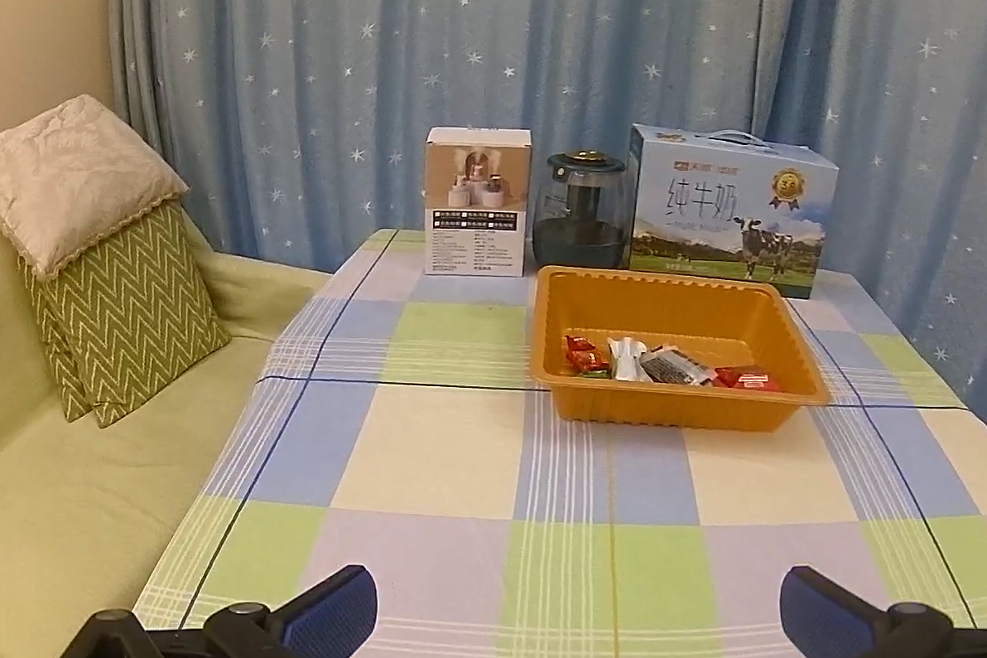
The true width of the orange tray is 27 cm.
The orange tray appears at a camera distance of 70 cm.
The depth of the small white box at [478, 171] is 73 cm.
